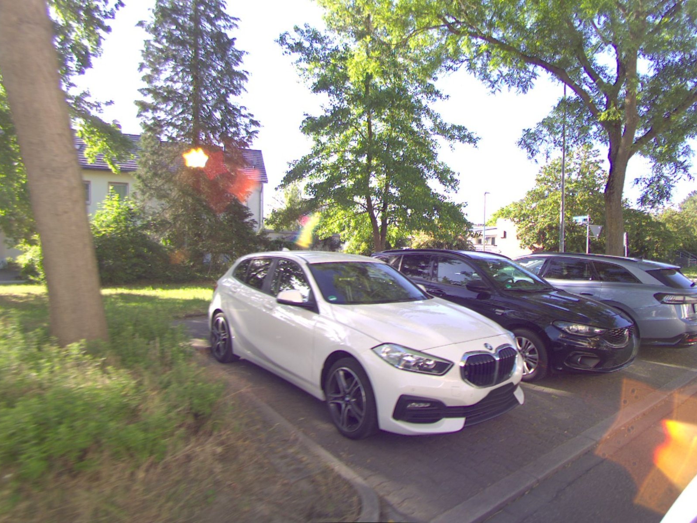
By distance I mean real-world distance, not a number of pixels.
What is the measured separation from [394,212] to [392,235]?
6660mm

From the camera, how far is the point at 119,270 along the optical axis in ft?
54.1

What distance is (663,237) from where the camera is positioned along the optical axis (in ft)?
120

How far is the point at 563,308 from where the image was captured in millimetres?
4953

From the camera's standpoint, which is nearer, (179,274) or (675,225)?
(179,274)

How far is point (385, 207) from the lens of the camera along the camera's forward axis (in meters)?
20.1

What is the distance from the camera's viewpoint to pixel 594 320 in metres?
4.84

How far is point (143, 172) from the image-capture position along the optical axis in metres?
19.1

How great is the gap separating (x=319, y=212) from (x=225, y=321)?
13726 mm

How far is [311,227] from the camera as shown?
746 inches

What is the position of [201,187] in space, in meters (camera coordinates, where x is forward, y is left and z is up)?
(19.29, 6.46, 3.12)

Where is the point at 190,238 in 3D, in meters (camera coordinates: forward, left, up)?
(18.02, 6.46, 0.93)

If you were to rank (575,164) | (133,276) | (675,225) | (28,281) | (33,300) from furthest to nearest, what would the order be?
(675,225), (575,164), (28,281), (133,276), (33,300)

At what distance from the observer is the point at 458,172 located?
20.4 metres

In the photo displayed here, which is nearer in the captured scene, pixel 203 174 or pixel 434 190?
pixel 203 174

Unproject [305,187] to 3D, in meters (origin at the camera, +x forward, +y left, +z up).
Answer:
(18.00, 1.80, 2.95)

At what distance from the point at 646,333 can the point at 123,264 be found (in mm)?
16325

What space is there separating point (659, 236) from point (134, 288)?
3897 centimetres

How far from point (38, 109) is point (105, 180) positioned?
90.2ft

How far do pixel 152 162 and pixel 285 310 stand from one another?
16.3 meters

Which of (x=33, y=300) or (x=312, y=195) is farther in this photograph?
(x=312, y=195)

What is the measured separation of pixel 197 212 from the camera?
17708 millimetres

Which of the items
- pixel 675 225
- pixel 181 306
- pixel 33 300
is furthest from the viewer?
pixel 675 225
